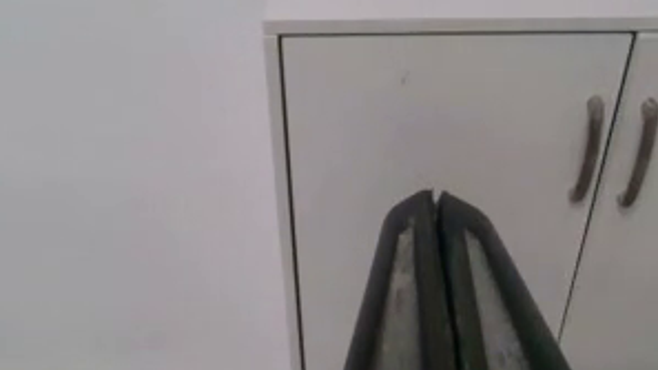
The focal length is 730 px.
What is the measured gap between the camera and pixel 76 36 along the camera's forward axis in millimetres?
747

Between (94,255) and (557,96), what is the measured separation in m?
0.621

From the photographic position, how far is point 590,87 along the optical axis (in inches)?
19.15

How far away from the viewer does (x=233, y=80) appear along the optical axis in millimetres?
774

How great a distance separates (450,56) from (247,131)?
0.379m

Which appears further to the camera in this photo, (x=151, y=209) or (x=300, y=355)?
(x=151, y=209)

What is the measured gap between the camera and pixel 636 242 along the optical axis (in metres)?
0.568

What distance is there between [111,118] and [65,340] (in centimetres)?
35.8

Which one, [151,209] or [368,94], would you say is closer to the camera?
[368,94]

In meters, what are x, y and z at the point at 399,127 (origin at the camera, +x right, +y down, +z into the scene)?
(0.048, -0.038, 0.495)

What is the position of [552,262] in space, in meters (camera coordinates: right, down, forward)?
(0.182, 0.063, 0.579)

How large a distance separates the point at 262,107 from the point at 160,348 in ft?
1.327

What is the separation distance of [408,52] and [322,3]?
0.062 metres

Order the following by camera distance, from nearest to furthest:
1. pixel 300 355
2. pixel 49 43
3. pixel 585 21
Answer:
pixel 585 21
pixel 300 355
pixel 49 43

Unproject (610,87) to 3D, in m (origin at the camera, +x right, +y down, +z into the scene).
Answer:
(0.191, -0.066, 0.487)

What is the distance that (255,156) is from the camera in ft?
2.703

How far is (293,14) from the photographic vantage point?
45.4cm

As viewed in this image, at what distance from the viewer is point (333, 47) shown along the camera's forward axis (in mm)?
459

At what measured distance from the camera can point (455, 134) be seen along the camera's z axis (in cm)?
50.2

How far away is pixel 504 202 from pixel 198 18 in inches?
14.54

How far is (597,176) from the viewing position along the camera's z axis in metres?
0.531

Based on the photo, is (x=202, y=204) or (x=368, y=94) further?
(x=202, y=204)

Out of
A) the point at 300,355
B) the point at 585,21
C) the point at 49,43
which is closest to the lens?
the point at 585,21
